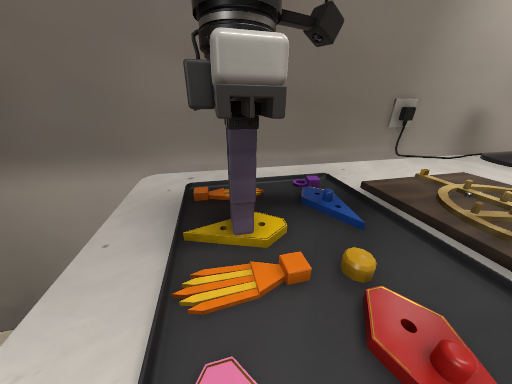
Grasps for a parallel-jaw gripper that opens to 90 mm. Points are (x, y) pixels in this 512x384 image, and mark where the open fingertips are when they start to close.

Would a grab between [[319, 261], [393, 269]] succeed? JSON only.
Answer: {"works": true}

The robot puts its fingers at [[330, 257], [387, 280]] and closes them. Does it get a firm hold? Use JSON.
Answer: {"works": true}

